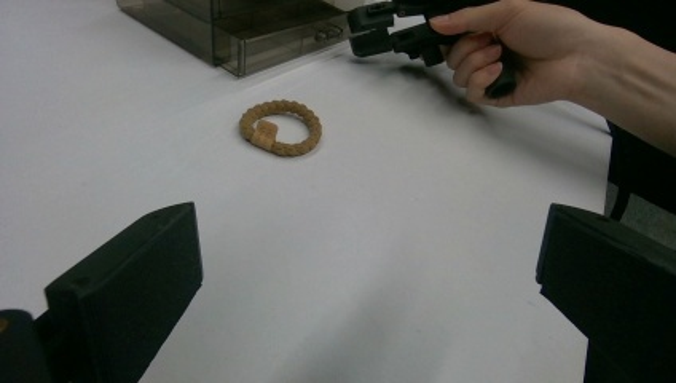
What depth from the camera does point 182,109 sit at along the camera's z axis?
9.67 inches

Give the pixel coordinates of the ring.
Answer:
[279, 130]

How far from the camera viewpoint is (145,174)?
199 millimetres

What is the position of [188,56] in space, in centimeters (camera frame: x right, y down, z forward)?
(-12.8, -11.5, 29.5)

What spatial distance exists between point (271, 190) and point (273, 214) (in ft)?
0.060

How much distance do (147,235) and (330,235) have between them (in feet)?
0.431

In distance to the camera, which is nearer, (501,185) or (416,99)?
(501,185)

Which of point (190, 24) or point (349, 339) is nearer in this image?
point (349, 339)

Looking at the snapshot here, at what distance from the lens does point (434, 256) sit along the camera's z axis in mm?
202

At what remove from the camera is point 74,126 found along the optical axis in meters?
0.211

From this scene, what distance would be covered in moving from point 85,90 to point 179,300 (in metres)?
0.231

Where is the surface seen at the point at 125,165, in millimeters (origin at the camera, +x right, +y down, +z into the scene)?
(-124, -15, 200)

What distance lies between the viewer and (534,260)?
21.7cm

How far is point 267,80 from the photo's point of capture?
29.5 cm

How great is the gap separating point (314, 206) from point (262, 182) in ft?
0.118

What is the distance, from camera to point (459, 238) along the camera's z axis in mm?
217

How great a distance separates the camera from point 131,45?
0.288 m

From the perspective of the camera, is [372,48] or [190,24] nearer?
[190,24]
